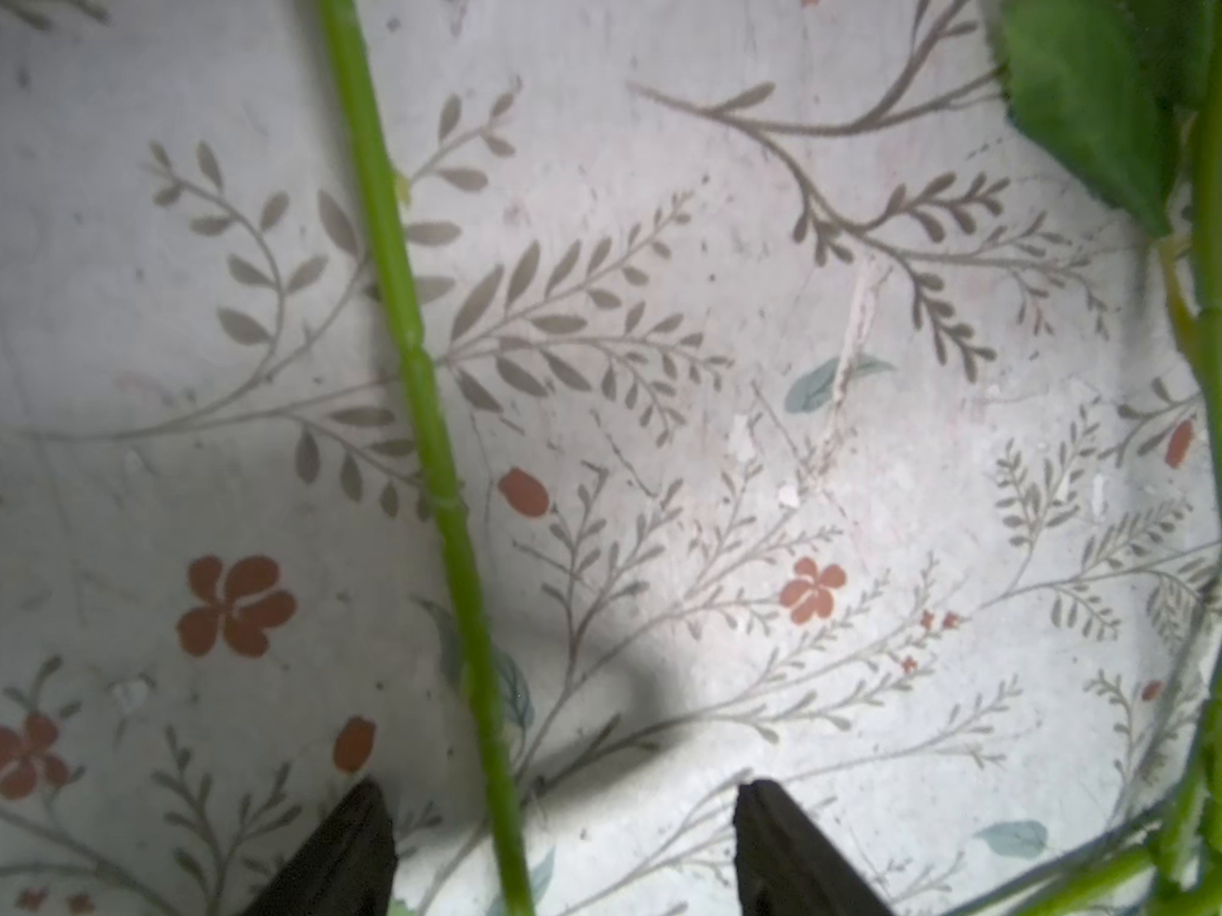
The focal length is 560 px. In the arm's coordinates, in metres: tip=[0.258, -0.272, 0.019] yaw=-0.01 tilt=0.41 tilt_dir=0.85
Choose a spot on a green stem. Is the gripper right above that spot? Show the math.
Green stem: at (346, 46)
Spot straight below the gripper: (547, 780)
Offset right in the picture: about -0.028 m
Offset up in the picture: about 0.110 m
Picture right, in the arm's axes = (cos(yaw), sin(yaw)) = (cos(-0.01), sin(-0.01)) = (1.000, -0.010)
Picture up, in the arm's axes = (-sin(yaw), cos(yaw)) = (0.010, 1.000)
Move = offset right * picture right + offset up * picture up = -0.028 * (1.000, -0.010) + 0.110 * (0.010, 1.000) = (-0.027, 0.110) m
Goal = tip + move = (0.258, -0.272) + (-0.027, 0.110) = (0.231, -0.162) m
Length of the move = sqrt((-0.027)^2 + 0.110^2) = 0.113 m
Lined up (within 0.02 m)? 0.113 >= 0.02, so no
